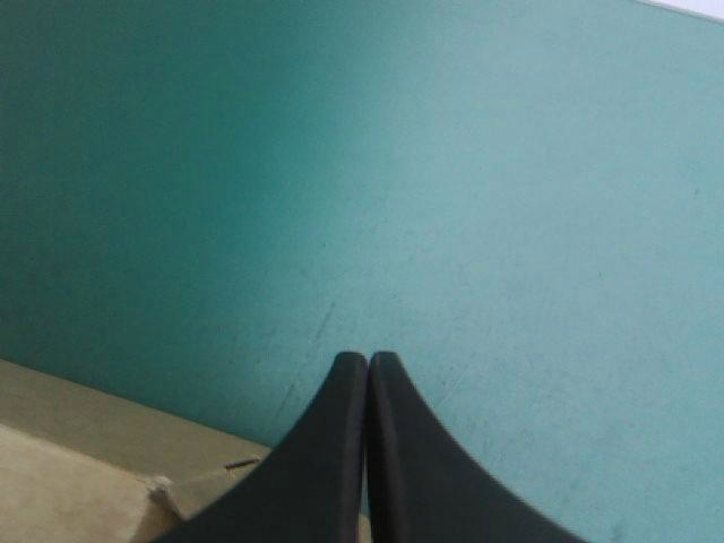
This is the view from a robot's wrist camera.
Q1. Judging by depth only, is the spot at (x=192, y=91) nearer to the viewer than the spot at (x=200, y=381)?
A) No
B) Yes
A1. A

Q2. Verify: the spot at (x=353, y=149) has smaller depth from the camera than the spot at (x=631, y=520).
A) No
B) Yes
A2. A

Q3. Please determine how far apart the spot at (x=200, y=381) and the spot at (x=675, y=309) are.
A) 28.2 centimeters
B) 56.9 centimeters
A3. A

